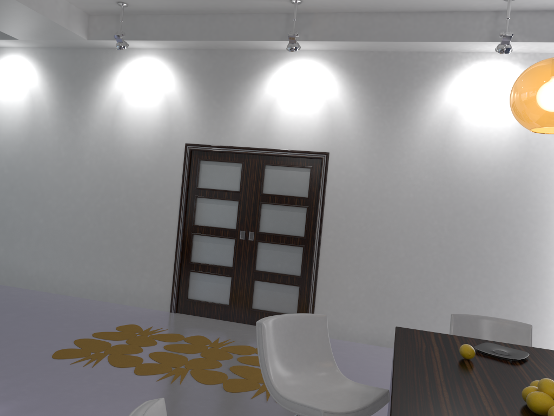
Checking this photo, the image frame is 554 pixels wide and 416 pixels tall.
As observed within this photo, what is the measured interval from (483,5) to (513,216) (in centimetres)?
209

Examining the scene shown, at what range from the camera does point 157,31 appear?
5607 millimetres

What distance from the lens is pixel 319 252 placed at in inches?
212

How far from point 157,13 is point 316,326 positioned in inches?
171

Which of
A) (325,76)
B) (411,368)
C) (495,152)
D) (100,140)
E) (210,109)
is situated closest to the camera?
(411,368)

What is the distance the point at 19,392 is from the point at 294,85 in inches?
156

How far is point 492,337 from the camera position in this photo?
10.6 feet

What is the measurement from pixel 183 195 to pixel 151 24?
2036 millimetres

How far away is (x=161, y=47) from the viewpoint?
19.3 feet

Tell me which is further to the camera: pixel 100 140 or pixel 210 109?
pixel 100 140

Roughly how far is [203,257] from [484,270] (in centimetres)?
314

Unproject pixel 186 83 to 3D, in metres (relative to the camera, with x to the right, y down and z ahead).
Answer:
(-1.10, -1.52, 5.83)

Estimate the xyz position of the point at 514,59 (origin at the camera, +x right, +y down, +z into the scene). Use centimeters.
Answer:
(243, -151, 491)

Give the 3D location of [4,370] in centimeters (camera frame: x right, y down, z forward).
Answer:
(-205, 122, 360)

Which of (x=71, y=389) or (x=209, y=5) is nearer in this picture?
(x=71, y=389)

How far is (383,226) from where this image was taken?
5.21 meters

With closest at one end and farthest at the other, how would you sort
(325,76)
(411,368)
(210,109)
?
(411,368), (325,76), (210,109)

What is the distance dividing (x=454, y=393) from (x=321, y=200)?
12.0 feet

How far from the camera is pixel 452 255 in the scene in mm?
5032

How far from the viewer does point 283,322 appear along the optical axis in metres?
2.70

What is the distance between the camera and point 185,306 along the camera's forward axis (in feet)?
19.1

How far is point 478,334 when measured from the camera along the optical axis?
3.24 m

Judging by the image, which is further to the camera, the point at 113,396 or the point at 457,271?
the point at 457,271
